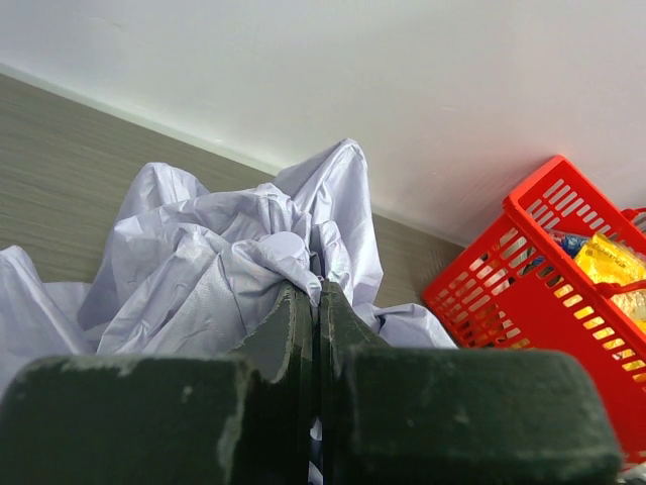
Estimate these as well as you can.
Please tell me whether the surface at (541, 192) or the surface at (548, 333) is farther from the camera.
Between the surface at (541, 192) and the surface at (548, 333), the greater distance from the camera belongs to the surface at (541, 192).

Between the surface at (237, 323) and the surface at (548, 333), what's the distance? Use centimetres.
The segment joining the surface at (237, 323) and the surface at (548, 333) has a length of 48.9 cm.

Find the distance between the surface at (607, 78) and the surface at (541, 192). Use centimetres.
Straight-line distance, the surface at (607, 78) to the surface at (541, 192): 20.1 cm.

